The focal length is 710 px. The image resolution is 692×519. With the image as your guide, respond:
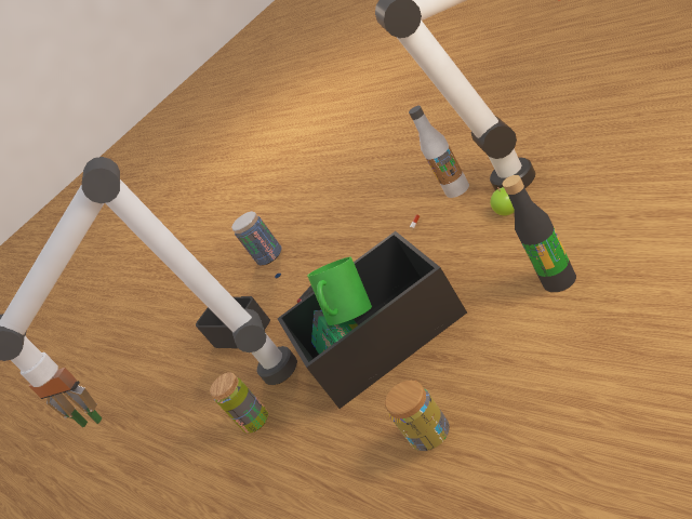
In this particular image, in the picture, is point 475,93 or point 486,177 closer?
point 475,93

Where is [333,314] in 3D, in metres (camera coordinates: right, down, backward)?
(-0.023, 0.100, -1.298)

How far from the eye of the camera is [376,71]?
8.499ft

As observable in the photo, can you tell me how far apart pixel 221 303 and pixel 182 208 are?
1278 millimetres

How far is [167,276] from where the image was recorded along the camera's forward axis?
2.175 m

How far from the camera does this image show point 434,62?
139.4 cm

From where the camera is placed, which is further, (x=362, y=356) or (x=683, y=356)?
(x=362, y=356)

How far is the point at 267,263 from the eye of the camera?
1886mm

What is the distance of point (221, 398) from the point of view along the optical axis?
52.53 inches

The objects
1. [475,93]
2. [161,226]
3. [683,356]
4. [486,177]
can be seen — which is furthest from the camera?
[486,177]

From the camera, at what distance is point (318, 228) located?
1900mm

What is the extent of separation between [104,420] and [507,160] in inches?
44.56

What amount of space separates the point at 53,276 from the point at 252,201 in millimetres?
1061

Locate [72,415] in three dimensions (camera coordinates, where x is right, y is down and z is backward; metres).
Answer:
(-0.547, 0.313, -1.408)

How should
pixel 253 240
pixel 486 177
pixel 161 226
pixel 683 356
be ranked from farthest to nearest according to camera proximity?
pixel 253 240 > pixel 486 177 > pixel 161 226 > pixel 683 356

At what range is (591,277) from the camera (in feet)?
4.072

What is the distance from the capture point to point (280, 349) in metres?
1.495

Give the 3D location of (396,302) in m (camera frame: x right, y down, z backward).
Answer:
(0.090, 0.077, -1.271)

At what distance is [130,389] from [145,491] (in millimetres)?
393

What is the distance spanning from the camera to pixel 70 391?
1357 mm

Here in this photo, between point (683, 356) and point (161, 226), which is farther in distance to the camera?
point (161, 226)

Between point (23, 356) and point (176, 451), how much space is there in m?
0.371

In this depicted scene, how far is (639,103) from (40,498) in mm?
1610
